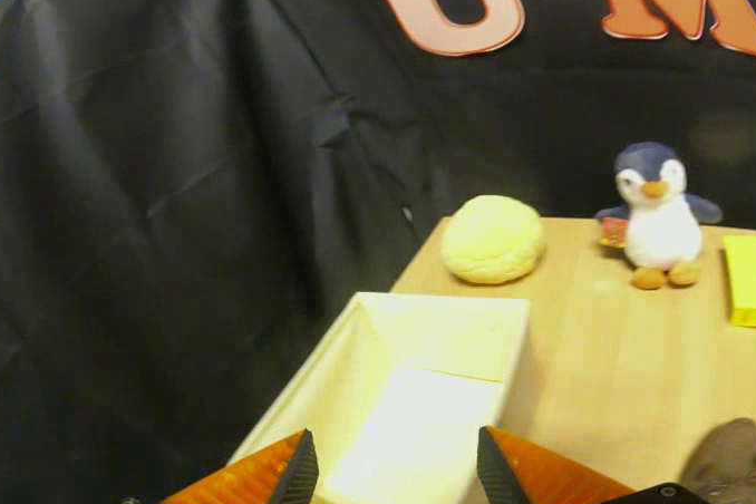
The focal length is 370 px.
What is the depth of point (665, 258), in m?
0.41
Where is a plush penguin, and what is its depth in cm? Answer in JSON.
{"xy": [662, 212], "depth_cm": 39.3}
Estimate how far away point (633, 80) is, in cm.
45.2
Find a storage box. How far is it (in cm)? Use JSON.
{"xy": [400, 385], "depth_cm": 46.5}
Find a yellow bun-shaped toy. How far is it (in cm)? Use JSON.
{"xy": [494, 240], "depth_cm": 51.8}
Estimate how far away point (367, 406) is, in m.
0.44
